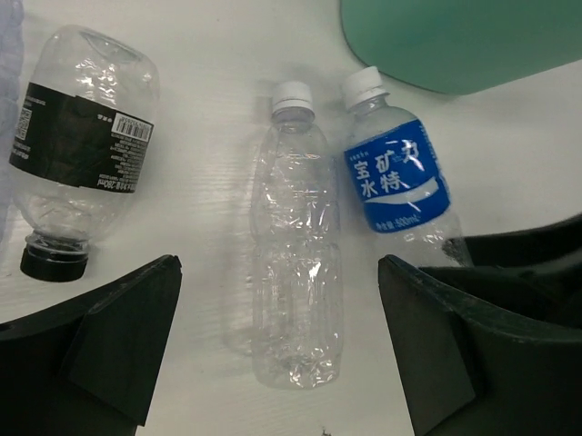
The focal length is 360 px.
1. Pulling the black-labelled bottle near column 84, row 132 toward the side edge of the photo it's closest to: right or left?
left
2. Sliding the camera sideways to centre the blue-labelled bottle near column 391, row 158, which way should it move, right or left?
right
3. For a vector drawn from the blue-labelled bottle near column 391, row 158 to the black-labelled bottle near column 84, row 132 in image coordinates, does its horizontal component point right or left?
left
